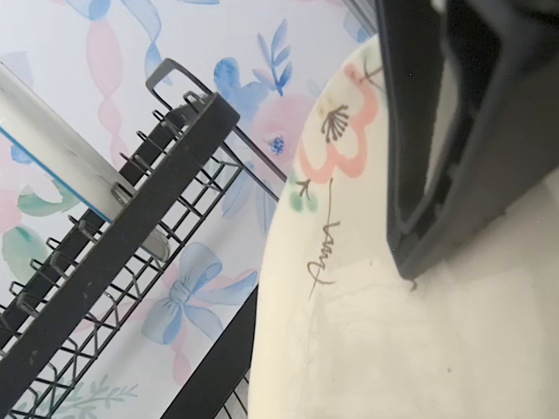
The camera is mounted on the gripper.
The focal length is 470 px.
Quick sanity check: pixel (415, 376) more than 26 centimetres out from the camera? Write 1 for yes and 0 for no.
0
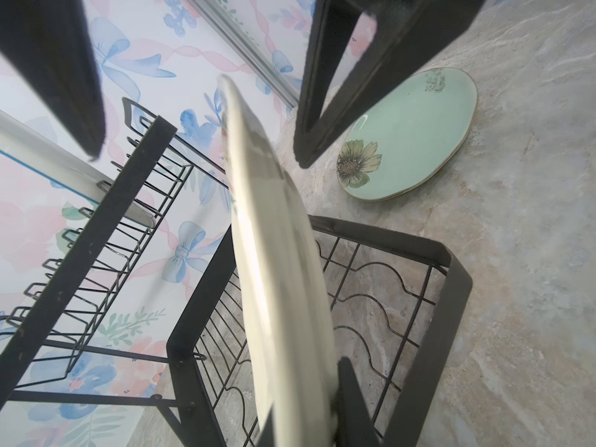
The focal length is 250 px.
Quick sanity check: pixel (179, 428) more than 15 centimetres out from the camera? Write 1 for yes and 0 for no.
1
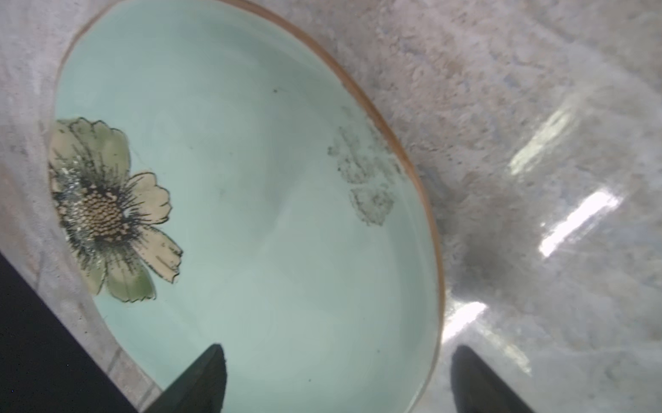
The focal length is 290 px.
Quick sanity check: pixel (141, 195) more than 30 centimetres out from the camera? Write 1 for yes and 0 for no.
0
